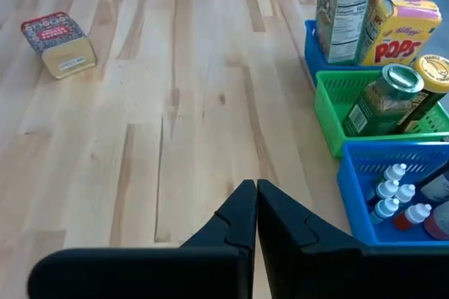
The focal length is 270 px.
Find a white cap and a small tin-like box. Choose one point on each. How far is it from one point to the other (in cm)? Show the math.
White cap: at (418, 211), depth ~ 27.2 cm
Small tin-like box: at (58, 41), depth ~ 37.0 cm
Offset in the image plane ~ 47.9 cm
Depth offset = 37.0 - 27.2 = 9.8 cm
Straight-line distance = sqrt(offset in the image plane**2 + depth offset**2) = sqrt(47.9**2 + 9.8**2) = 48.9 cm
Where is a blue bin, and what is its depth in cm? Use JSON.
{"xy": [368, 157], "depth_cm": 31.2}
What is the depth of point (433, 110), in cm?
35.2
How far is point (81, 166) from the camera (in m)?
0.31
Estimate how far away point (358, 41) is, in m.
0.36
